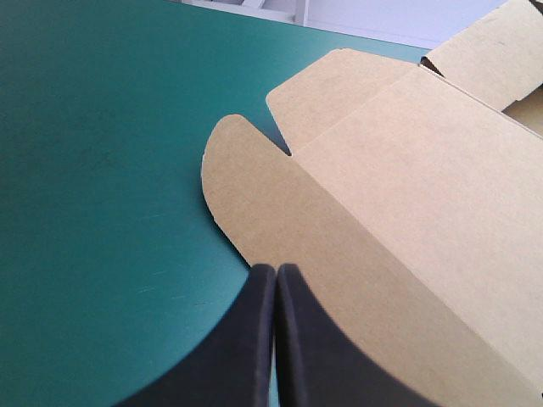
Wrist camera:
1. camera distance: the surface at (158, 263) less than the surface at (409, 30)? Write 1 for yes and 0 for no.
1
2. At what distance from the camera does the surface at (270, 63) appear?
628 millimeters.
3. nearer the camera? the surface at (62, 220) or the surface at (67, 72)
The surface at (62, 220).
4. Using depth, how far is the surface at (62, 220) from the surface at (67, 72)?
271 millimeters.
